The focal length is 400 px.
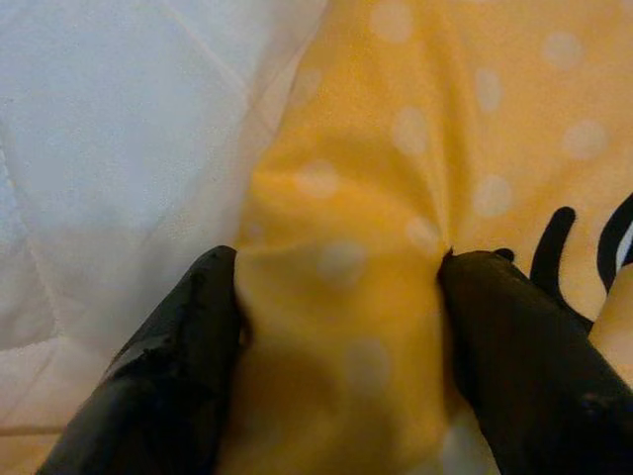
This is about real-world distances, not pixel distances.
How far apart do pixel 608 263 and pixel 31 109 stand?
15.2cm

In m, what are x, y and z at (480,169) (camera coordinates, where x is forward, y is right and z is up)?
(0.095, 0.038, 0.015)

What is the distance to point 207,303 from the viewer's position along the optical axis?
0.074 m

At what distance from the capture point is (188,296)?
0.074 meters

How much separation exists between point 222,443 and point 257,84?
0.085 meters

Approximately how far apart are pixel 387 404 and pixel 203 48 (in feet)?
0.315

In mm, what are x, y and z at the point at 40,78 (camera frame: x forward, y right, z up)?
(98, -70, 39)

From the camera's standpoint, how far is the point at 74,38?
99mm

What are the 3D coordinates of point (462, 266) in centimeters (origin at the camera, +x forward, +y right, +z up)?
(8.6, 3.1, -0.7)

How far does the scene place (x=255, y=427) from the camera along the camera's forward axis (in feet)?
0.247

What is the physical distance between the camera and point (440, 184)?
0.299 ft

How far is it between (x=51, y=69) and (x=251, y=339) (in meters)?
0.084

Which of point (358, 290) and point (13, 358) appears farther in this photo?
point (13, 358)

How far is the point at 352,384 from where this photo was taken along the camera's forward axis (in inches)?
2.81

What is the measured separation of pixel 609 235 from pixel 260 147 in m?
0.092

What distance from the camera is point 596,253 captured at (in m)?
0.102

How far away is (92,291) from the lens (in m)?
0.094

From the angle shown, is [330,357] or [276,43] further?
[276,43]

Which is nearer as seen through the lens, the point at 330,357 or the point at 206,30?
the point at 330,357

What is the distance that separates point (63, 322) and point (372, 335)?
0.074m

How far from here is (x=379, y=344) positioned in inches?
2.91
